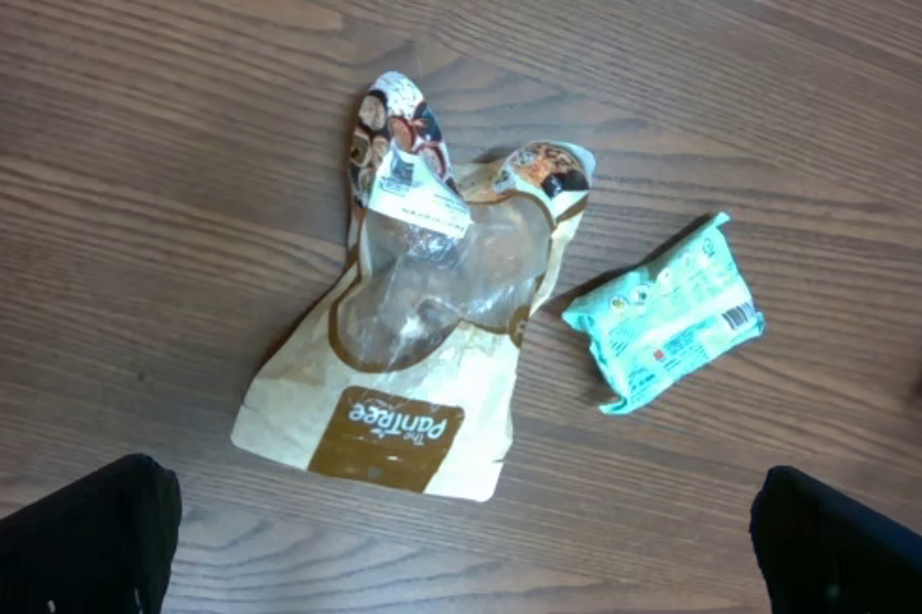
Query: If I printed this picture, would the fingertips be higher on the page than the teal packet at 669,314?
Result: No.
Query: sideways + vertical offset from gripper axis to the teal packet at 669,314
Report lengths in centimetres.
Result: Move 12.0 centimetres right and 10.1 centimetres down.
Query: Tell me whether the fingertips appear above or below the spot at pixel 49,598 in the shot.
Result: The fingertips appear above the spot at pixel 49,598 in the shot.
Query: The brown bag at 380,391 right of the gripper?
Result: no
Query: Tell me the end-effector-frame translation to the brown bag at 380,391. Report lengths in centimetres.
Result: Shift 4.1 centimetres left, 11.6 centimetres down and 18.3 centimetres forward.
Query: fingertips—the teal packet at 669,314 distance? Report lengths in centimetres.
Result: About 28.3 centimetres from the teal packet at 669,314.
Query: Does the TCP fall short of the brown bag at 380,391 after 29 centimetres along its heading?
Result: no
